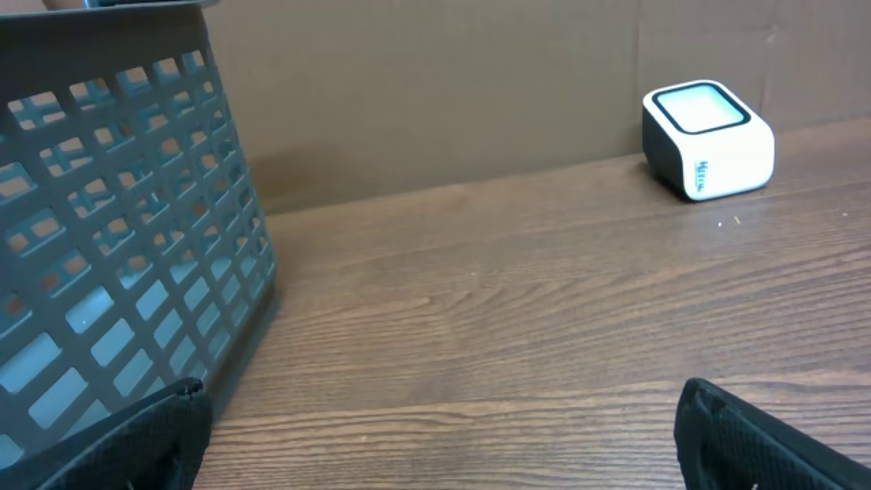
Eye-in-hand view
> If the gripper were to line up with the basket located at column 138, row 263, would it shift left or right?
Left.
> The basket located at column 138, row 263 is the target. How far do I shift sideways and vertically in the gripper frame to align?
You'd move 17.6cm left and 5.0cm down.
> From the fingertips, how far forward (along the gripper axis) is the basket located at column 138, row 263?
Around 15.6cm to go.
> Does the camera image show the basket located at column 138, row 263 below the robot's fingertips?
No.
